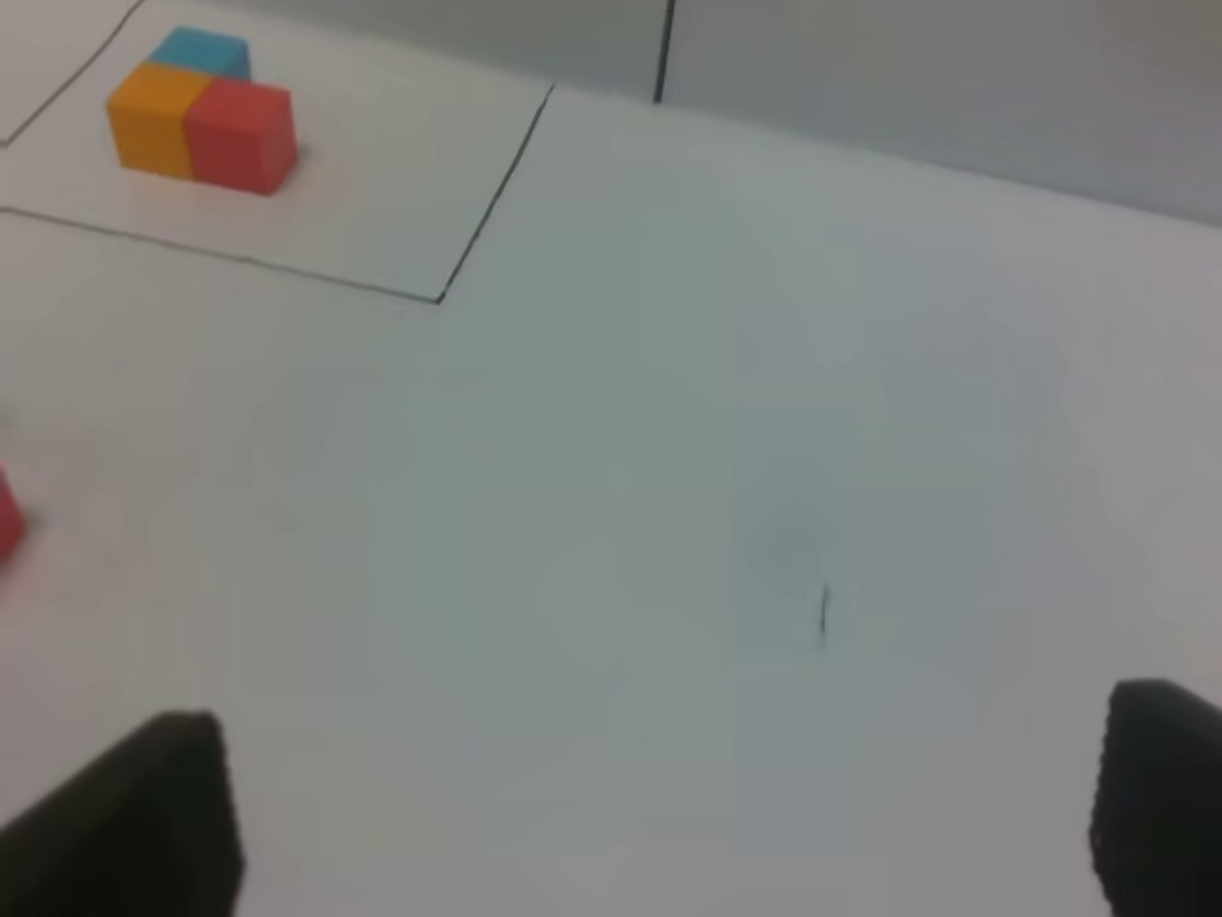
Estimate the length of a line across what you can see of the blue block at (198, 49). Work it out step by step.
True span ≈ 4.7 cm
Edge pixels: (163, 42), (248, 61)
Span in the image = √((248 − 163)² + (61 − 42)²) = 87 px
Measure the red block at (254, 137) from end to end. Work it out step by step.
True span ≈ 5.7 cm
Edge pixels: (186, 125), (297, 146)
Span in the image = √((297 − 186)² + (146 − 125)²) = 113 px
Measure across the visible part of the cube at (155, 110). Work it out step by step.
True span ≈ 5.6 cm
Edge pixels: (144, 169), (165, 66)
Span in the image = √((165 − 144)² + (169 − 66)²) = 105 px
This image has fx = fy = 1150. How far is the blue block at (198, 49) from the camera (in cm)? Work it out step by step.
Depth = focal length × true span / span in the image = 1150 × 4.7 / 87 = 62.1 cm
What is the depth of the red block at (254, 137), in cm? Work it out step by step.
Depth = focal length × true span / span in the image = 1150 × 5.7 / 113 = 58.0 cm
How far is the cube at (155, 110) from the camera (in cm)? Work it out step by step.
Depth = focal length × true span / span in the image = 1150 × 5.6 / 105 = 61.3 cm
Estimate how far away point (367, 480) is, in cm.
48.1
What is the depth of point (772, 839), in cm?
38.4
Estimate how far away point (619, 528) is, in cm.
47.4
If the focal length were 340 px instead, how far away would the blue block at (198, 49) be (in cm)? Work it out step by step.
Depth = focal length × true span / span in the image = 340 × 4.7 / 87 = 18.4 cm
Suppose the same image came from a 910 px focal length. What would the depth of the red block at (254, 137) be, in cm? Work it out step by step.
Depth = focal length × true span / span in the image = 910 × 5.7 / 113 = 45.9 cm
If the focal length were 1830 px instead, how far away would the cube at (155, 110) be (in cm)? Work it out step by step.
Depth = focal length × true span / span in the image = 1830 × 5.6 / 105 = 97.6 cm
